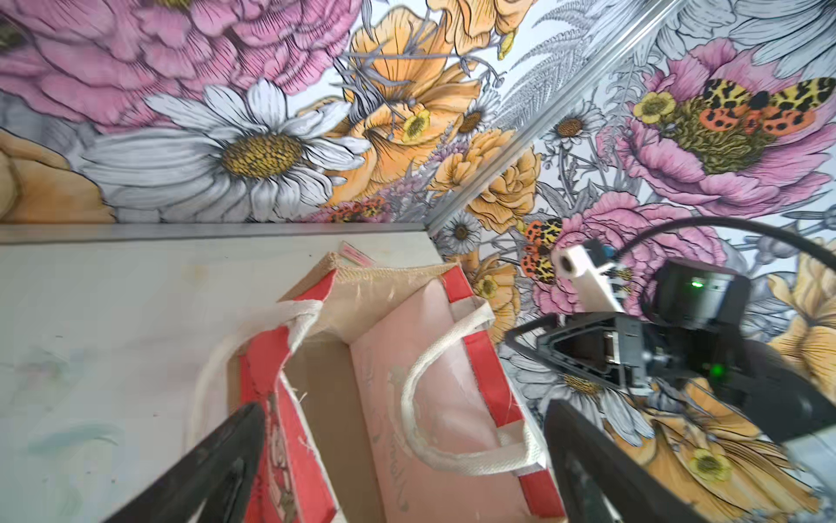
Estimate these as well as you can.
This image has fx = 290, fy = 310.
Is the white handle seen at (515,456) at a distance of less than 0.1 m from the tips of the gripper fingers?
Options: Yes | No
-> No
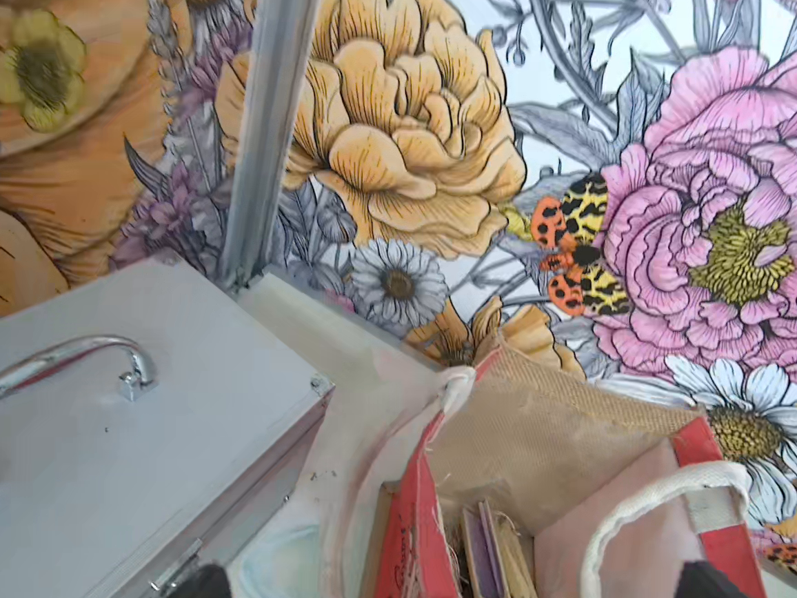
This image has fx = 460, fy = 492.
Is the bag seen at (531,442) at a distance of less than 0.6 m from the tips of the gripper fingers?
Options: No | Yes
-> Yes
